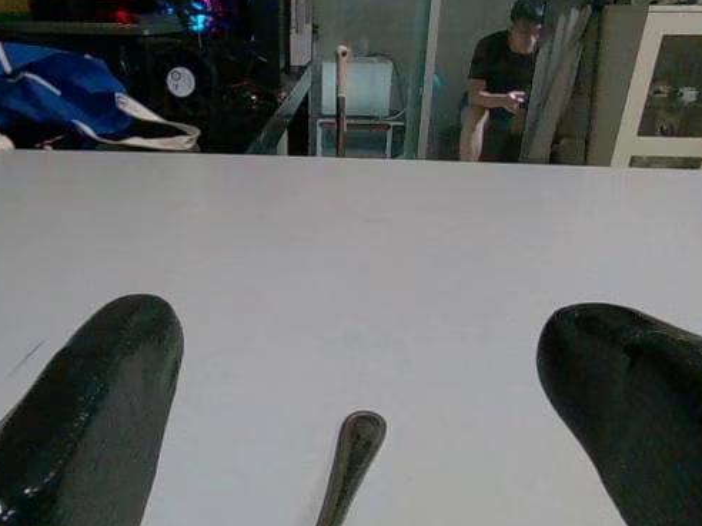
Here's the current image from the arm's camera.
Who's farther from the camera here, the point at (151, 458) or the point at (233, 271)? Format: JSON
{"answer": "point at (233, 271)"}

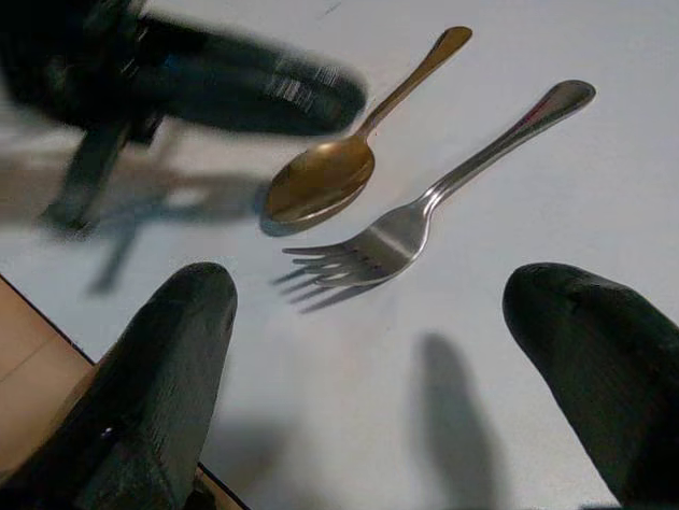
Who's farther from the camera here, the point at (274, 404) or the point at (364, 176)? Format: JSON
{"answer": "point at (364, 176)"}

